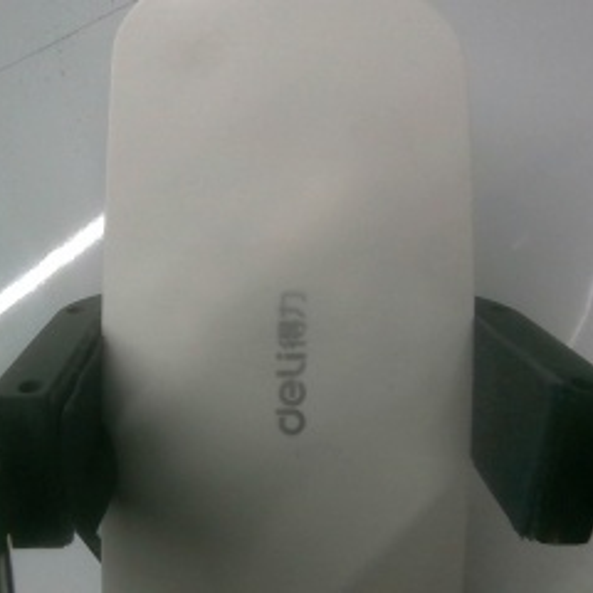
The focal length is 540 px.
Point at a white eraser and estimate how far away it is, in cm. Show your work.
Location: (290, 265)
Opposite edges: (104, 295), (470, 298)
Apparent size = sqrt((470 - 104)^2 + (298 - 295)^2) = 366 px
Actual size ≈ 5.9 cm
Depth = focal length * actual size / apparent size = 540 * 5.9 / 366 = 8.7 cm
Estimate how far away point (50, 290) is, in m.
0.113
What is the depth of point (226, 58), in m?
0.091
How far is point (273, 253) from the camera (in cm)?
8.6
